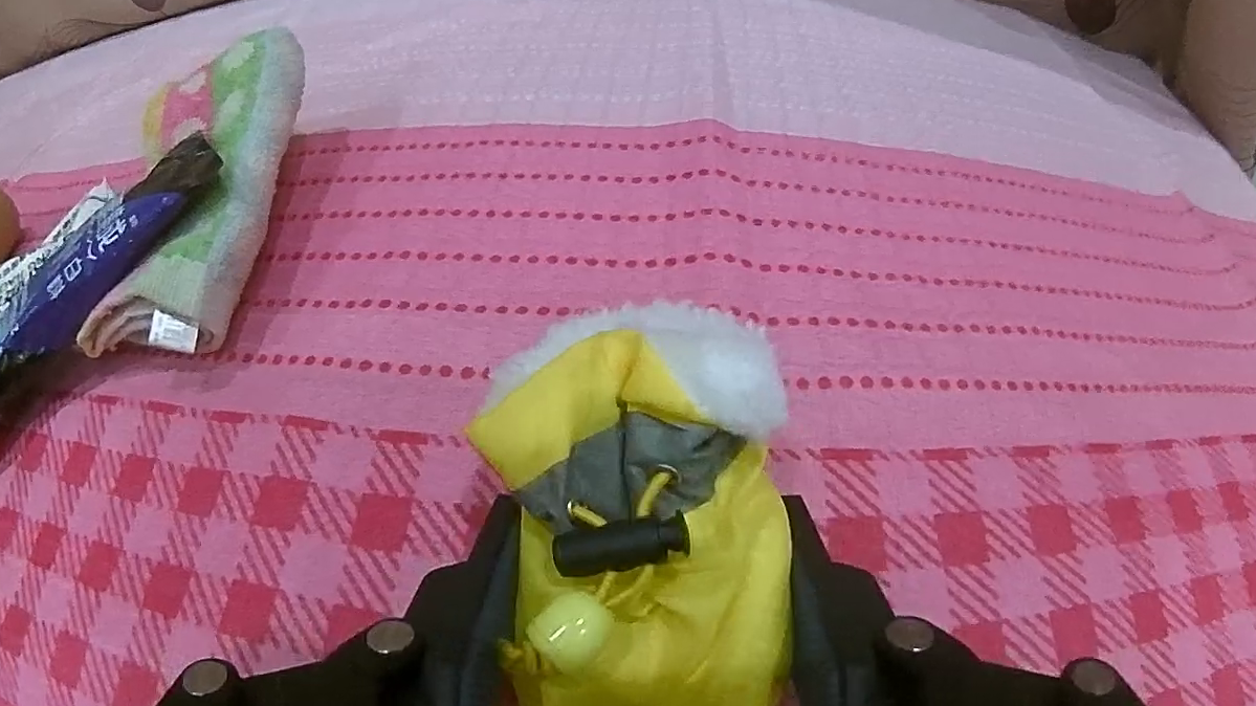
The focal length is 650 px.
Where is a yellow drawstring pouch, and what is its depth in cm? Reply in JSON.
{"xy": [649, 674], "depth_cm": 8.3}
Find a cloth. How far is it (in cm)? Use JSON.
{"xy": [178, 301], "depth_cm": 13.1}
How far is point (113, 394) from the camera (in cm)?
13.9
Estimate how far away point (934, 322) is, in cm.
16.6
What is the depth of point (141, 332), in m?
0.136
